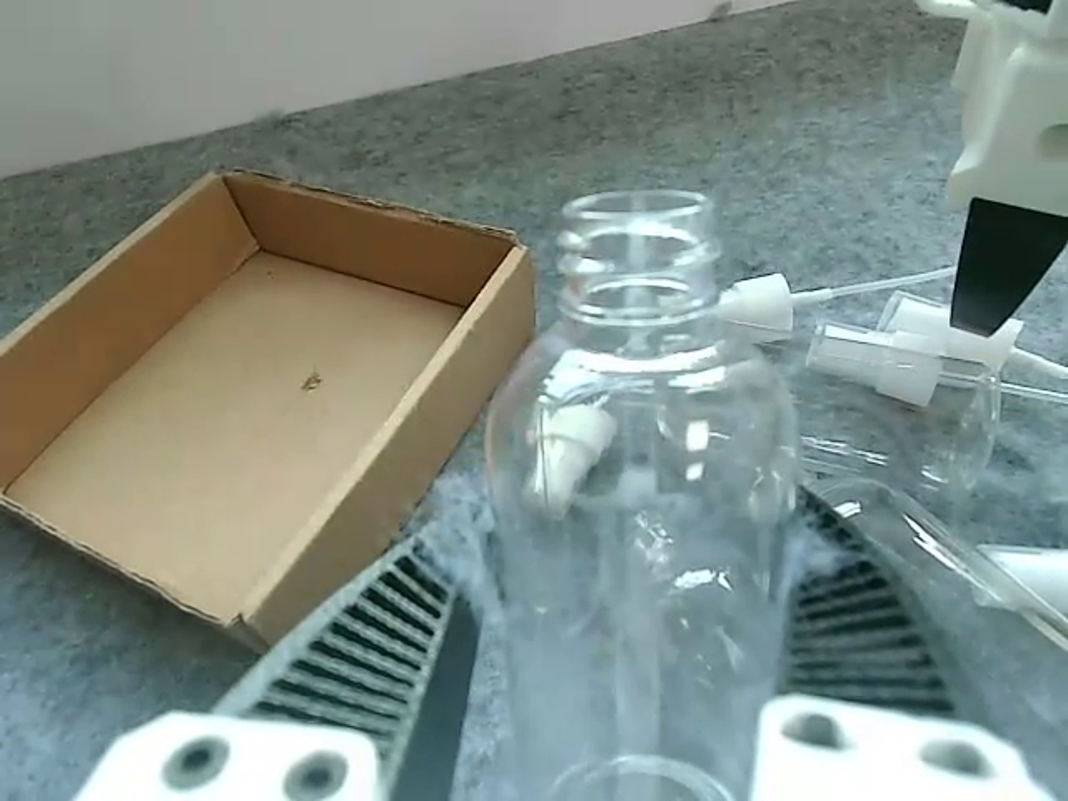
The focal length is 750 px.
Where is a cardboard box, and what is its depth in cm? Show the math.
Pixel: (239, 401)
Edge pixels: (111, 565), (362, 201)
Size in pixels = √((362 - 111)² + (565 - 201)²) = 442 px
Actual size ≈ 15.8 cm
Depth = focal length × actual size / size in pixels = 750 × 15.8 / 442 = 26.8 cm
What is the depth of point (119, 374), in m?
0.30
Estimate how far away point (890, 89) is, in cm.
37.7
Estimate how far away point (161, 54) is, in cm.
39.6
